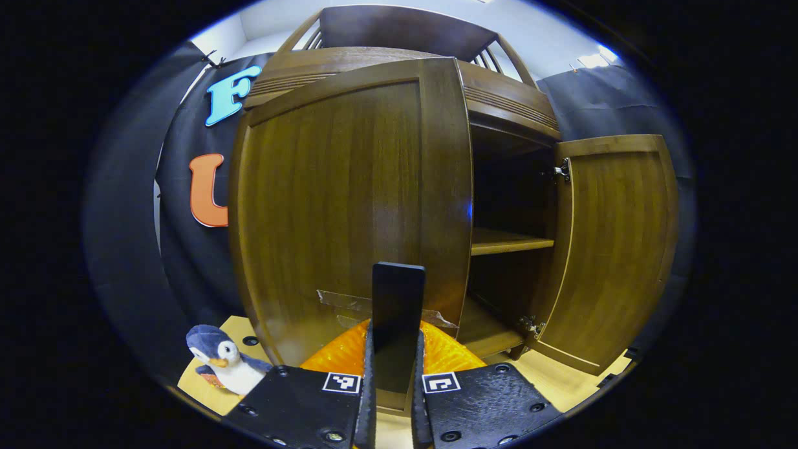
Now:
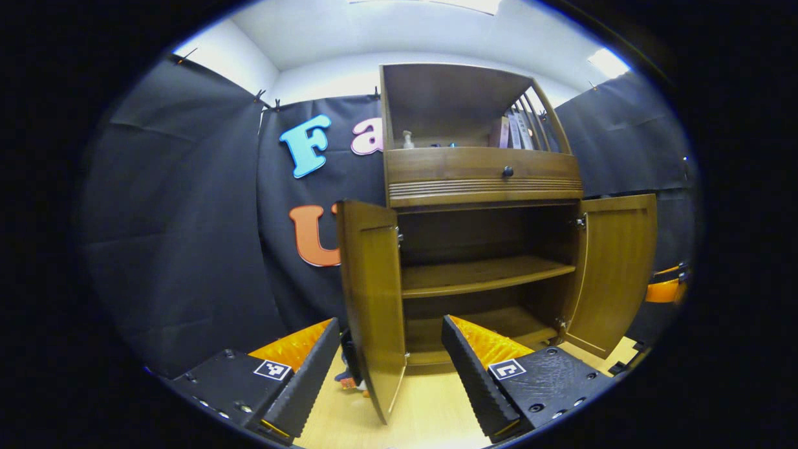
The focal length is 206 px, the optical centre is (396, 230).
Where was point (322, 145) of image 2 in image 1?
[243, 91]
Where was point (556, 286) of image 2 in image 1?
[521, 272]
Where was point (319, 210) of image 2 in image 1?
[219, 159]
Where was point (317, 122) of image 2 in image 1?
[248, 72]
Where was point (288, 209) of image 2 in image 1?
[189, 159]
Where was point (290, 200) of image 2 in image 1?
[194, 150]
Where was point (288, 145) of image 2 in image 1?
[212, 95]
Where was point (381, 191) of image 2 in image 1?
hidden
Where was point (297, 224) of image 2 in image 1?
[194, 176]
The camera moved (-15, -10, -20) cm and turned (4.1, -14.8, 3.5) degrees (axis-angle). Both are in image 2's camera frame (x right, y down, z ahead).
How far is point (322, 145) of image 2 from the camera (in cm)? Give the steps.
Match in image 1: (243, 91)
Lens distortion: too large to triangulate
Depth ≈ 82.6 cm
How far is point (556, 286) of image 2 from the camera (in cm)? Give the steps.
Match in image 1: (521, 272)
Lens distortion: too large to triangulate
Depth ≈ 50.7 cm
